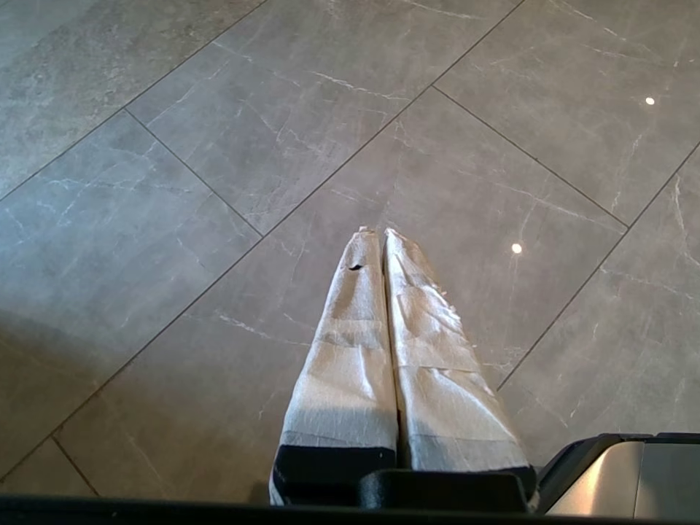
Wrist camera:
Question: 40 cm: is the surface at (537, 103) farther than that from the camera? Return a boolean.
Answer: True

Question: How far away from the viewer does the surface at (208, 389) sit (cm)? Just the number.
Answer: 67.7

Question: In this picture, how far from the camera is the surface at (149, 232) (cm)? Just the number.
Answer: 76.3

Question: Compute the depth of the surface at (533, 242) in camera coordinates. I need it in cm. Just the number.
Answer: 76.8

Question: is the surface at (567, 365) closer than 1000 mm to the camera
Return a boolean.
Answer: True

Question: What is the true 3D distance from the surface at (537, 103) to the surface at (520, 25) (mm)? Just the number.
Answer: 187

